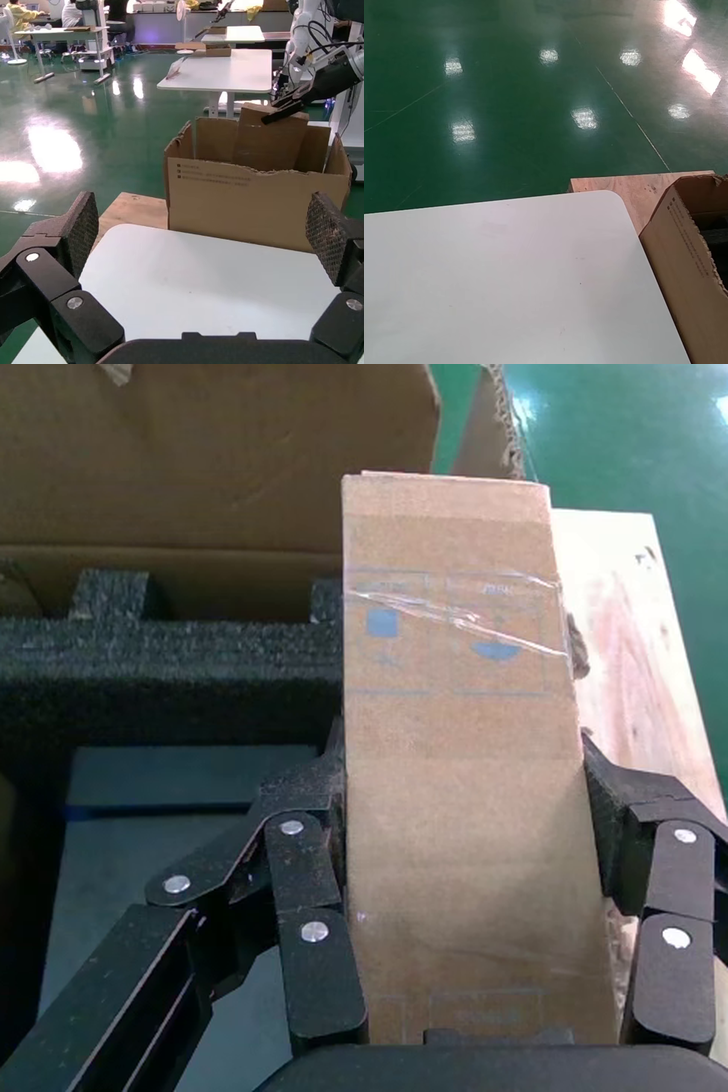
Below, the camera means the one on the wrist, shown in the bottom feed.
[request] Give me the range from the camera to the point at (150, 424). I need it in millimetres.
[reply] 354
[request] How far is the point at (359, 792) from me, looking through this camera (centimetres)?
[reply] 13.8
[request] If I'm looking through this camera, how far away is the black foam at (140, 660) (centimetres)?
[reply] 39.7
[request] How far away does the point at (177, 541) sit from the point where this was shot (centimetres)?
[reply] 42.6
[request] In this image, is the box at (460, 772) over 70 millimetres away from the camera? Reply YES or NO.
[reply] YES
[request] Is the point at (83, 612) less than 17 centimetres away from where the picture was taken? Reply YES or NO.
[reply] NO
